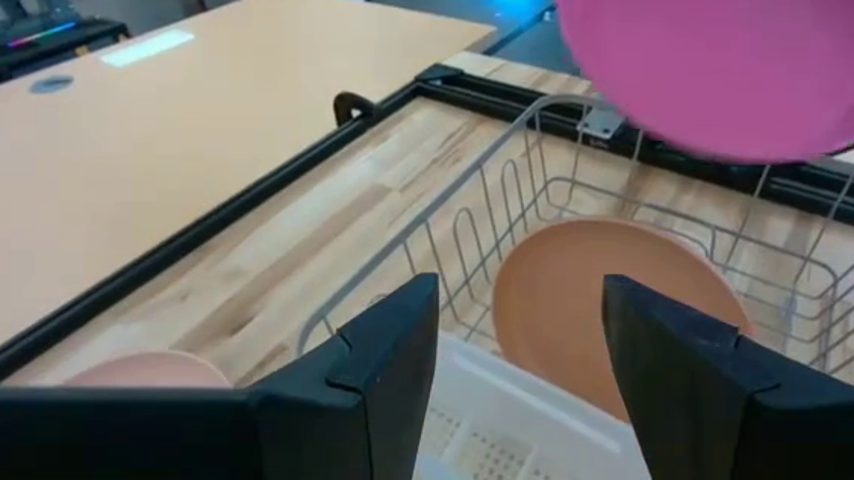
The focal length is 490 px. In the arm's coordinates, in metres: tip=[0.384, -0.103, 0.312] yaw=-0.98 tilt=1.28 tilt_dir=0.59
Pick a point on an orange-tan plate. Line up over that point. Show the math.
Orange-tan plate: at (567, 299)
Where the gripper would land: below the image
Gap right in the image ≈ 0.059 m
Gap up in the image ≈ 0.174 m
Image right, in the arm's axes = (cos(yaw), sin(yaw)) = (cos(-0.98), sin(-0.98)) = (0.557, -0.830)
Image up, in the arm's axes = (-sin(yaw), cos(yaw)) = (0.830, 0.557)
Move = gap right · image right + gap up · image up = 0.059 · (0.557, -0.830) + 0.174 · (0.830, 0.557) = (0.177, 0.048) m
Goal = tip + move = (0.384, -0.103) + (0.177, 0.048) = (0.561, -0.055) m
Distance to move = √(0.177² + 0.048²) = 0.183 m
Lined up to begin with (within 0.02 m)? 0.183 ≥ 0.02, so no
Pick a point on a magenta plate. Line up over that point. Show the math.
Magenta plate: at (744, 41)
Where the gripper would land: below the image
Gap right in the image ≈ 0.142 m
Gap up in the image ≈ 0.205 m
Image right, in the arm's axes = (cos(yaw), sin(yaw)) = (cos(-0.98), sin(-0.98)) = (0.557, -0.830)
Image up, in the arm's axes = (-sin(yaw), cos(yaw)) = (0.830, 0.557)
Move = gap right · image right + gap up · image up = 0.142 · (0.557, -0.830) + 0.205 · (0.830, 0.557) = (0.249, -0.004) m
Goal = tip + move = (0.384, -0.103) + (0.249, -0.004) = (0.633, -0.107) m
Distance to move = √(0.249² + (-0.004)²) = 0.249 m
Lined up to begin with (within 0.02 m)? 0.249 ≥ 0.02, so no
